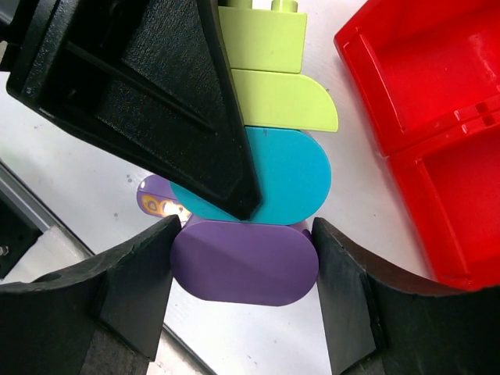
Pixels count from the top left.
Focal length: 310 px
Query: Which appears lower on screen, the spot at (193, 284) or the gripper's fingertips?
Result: the spot at (193, 284)
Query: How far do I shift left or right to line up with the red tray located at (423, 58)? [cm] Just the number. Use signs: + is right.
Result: 16.3
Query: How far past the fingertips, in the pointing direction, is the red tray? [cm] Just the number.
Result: 19.9
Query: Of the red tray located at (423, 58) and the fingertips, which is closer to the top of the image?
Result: the red tray located at (423, 58)
